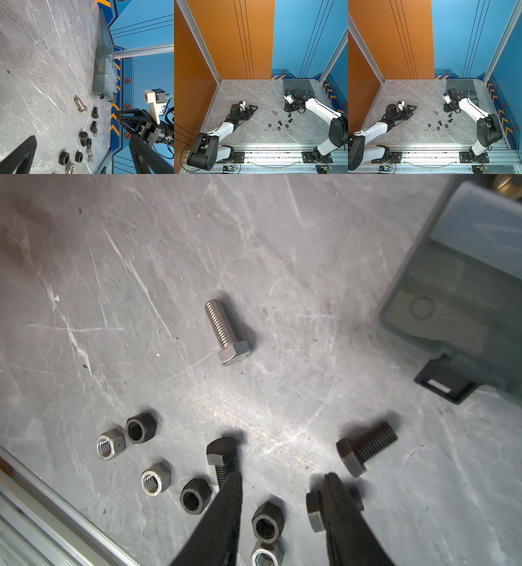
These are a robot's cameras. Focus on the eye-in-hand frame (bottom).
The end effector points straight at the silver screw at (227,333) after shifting 4.1 cm to the left and 1.4 cm up.
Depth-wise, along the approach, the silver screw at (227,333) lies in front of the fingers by 11.2 cm.
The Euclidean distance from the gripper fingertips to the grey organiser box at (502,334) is 16.4 cm.
